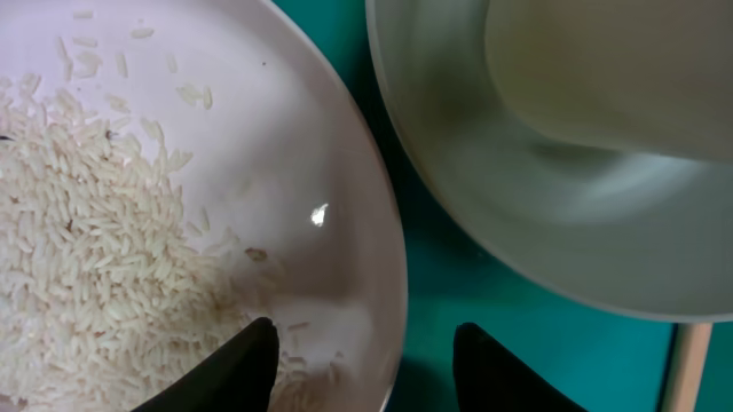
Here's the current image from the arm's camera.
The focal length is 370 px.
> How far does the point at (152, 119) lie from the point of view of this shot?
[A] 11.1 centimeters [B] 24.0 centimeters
A
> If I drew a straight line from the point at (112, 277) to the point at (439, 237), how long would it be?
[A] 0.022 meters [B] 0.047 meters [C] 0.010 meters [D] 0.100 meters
D
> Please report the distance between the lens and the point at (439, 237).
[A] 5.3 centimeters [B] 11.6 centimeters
B
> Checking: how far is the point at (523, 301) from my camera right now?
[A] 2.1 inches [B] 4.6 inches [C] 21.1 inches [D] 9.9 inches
B
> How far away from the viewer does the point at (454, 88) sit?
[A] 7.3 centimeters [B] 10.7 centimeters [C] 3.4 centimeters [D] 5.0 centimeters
B
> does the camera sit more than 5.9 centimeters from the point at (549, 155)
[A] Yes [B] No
A
